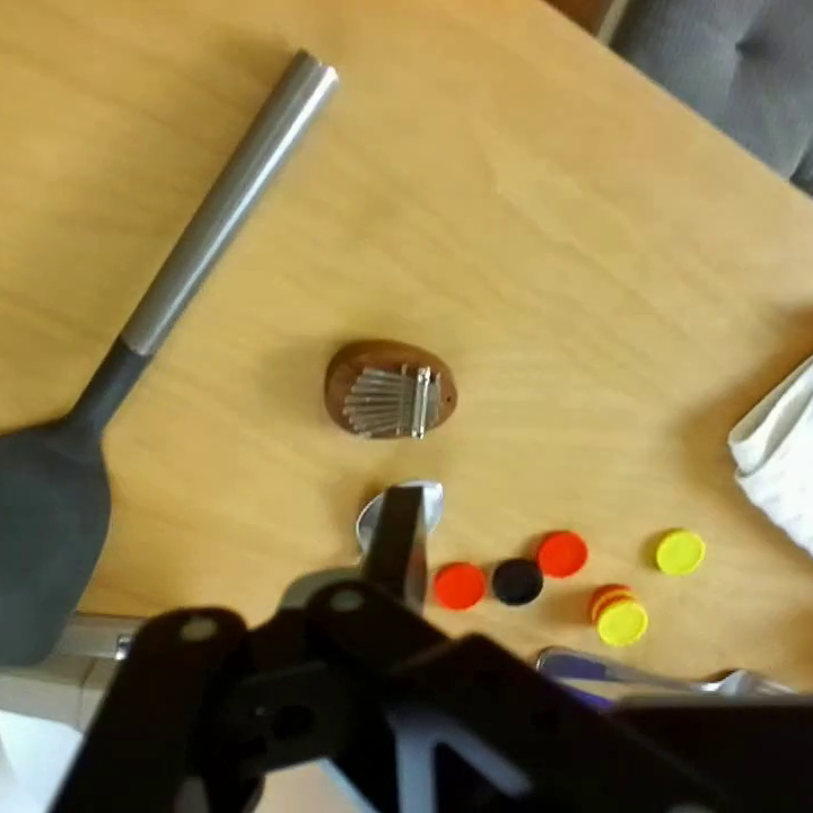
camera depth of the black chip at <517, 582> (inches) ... 20.0
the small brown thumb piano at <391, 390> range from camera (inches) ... 16.9
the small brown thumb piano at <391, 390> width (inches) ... 2.7
